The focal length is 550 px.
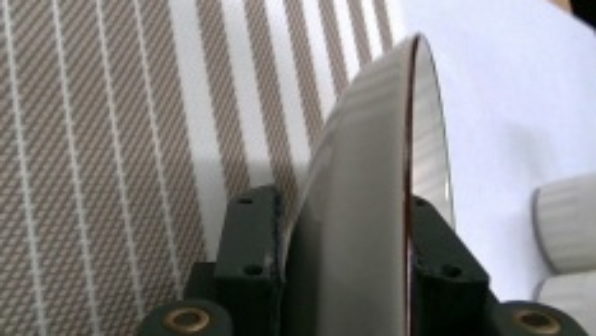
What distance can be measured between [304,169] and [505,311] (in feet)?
0.428

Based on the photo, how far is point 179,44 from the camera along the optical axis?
0.172 m

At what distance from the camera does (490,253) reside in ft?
0.996

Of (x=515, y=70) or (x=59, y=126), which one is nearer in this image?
(x=59, y=126)

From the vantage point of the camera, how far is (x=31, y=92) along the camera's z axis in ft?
0.435

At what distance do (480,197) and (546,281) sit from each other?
3.06 inches

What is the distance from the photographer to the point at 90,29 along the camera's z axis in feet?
0.490

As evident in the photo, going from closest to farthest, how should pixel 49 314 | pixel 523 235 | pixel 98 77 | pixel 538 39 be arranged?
pixel 49 314 → pixel 98 77 → pixel 523 235 → pixel 538 39

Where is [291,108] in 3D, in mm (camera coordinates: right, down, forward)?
(-3, -22, 206)

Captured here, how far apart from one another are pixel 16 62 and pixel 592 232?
0.326m

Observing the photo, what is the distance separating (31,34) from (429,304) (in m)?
0.115

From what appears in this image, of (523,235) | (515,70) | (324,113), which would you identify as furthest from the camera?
(515,70)

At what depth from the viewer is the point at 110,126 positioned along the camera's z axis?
147 mm

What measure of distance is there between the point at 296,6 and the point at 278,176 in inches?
2.95

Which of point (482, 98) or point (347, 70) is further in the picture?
point (482, 98)

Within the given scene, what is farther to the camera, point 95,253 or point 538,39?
point 538,39

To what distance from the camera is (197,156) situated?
166 millimetres

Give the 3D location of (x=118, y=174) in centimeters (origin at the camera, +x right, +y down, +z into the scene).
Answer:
(-4.8, 0.2, 14.5)

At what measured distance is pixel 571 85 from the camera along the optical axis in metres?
0.522

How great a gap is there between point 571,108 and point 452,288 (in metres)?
0.481

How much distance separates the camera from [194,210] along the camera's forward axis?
16.0 cm

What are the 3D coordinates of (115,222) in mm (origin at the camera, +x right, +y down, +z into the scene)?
(-47, 14, 141)

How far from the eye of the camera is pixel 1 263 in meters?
0.117
